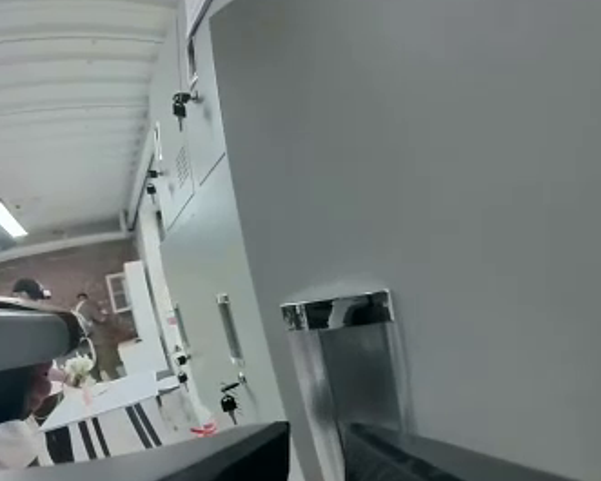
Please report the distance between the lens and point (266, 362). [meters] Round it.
0.3
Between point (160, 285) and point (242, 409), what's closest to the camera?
point (242, 409)
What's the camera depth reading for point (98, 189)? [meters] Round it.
3.4
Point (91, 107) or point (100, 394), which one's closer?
point (100, 394)
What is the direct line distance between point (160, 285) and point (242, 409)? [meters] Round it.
4.1
